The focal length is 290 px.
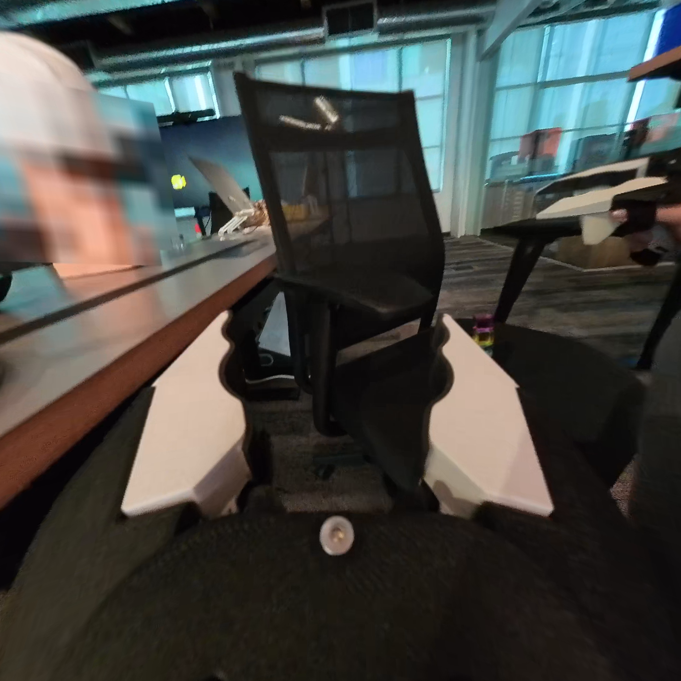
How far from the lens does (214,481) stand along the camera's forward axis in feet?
0.206

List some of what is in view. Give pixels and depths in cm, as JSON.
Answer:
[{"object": "long wooden desk", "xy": [110, 331], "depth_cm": 26.8}]

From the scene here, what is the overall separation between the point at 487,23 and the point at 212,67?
152.22 inches

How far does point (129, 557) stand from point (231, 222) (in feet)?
5.733

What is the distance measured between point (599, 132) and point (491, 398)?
659.4 cm

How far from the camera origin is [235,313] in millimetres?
558

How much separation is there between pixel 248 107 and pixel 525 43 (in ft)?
19.954

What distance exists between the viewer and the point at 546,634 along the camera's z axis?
1.57 inches

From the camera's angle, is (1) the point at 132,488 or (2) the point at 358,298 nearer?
(1) the point at 132,488

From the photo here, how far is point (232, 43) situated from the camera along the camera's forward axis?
378.8 centimetres

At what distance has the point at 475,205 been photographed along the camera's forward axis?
4988 millimetres

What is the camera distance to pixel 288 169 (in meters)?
0.561

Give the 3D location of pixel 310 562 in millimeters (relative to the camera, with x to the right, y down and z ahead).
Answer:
(-5, 36, 47)

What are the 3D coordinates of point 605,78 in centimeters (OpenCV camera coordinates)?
(397.2, -393.0, 428.6)

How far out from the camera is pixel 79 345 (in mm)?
244

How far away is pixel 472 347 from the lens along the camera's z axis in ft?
0.346

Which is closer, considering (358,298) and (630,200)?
(358,298)
